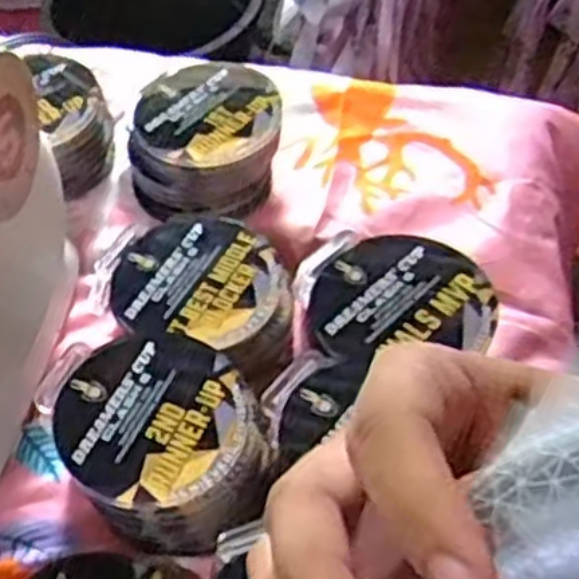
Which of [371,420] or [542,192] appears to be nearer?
[371,420]

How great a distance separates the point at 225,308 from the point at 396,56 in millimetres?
808

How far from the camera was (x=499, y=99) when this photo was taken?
0.51 meters

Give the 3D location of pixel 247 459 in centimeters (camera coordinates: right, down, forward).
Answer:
(-1.6, 6.3, 34.4)

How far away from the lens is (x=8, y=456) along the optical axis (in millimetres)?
380

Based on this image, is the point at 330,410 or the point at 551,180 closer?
the point at 330,410

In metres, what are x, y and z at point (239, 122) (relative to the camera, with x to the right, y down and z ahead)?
(-0.025, -0.082, 0.456)

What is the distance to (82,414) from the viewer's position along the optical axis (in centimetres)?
34.9

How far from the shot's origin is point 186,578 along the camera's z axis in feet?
1.12

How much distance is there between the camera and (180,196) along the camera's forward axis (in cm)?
45.9

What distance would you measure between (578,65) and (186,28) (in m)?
0.60

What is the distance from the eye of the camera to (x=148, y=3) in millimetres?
1354

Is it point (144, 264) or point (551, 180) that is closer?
point (144, 264)

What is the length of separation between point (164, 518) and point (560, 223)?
252 mm

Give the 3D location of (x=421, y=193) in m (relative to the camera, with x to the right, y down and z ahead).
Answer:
(0.064, -0.048, 0.472)

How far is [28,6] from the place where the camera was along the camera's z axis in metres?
1.68

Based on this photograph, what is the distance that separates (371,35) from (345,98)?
59.4 cm

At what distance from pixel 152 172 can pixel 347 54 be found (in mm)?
680

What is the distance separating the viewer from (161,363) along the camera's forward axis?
0.36 meters

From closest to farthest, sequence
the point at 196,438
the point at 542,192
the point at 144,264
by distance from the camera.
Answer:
1. the point at 196,438
2. the point at 144,264
3. the point at 542,192

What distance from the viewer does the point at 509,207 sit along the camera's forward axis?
1.518 ft

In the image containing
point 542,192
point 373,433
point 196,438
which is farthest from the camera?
point 542,192

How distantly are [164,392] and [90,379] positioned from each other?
3.0 centimetres
